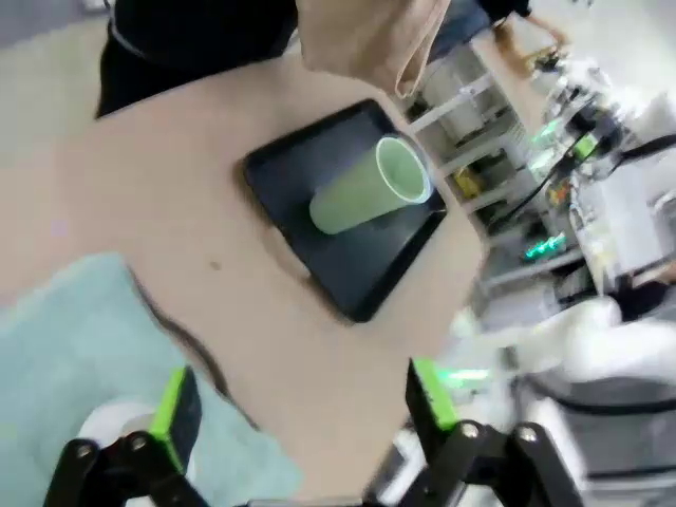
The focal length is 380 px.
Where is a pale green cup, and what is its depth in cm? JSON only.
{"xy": [355, 201], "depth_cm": 47.6}
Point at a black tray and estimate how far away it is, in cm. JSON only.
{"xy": [357, 264], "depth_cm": 59.0}
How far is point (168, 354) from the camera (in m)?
0.369
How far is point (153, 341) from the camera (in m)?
0.363
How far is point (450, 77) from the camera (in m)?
3.456
